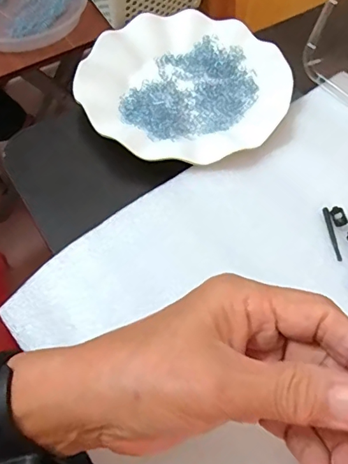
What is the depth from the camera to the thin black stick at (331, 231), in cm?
35.1
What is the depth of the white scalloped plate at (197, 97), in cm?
43.2
